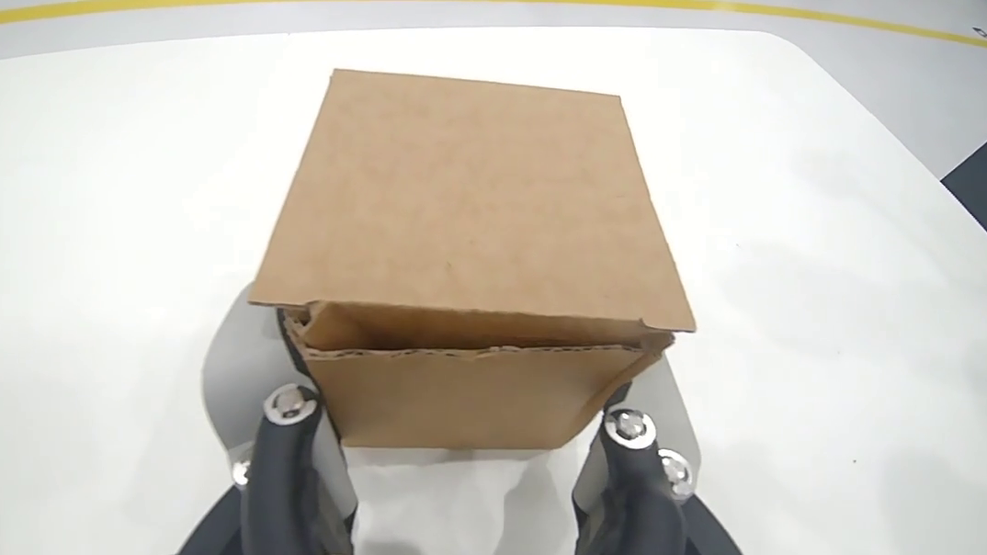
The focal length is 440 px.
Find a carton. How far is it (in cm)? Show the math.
Location: (474, 219)
Endpoints: (266, 251), (682, 283)
Span in pixels = √((682 − 266)² + (283 − 251)²) = 417 px
True span ≈ 8.3 cm
Distance from the camera = focal length × true span ÷ span in pixels = 440 × 8.3 ÷ 417 = 8.8 cm
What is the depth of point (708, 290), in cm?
20.3
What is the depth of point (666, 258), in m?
0.091
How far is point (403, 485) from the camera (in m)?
0.143
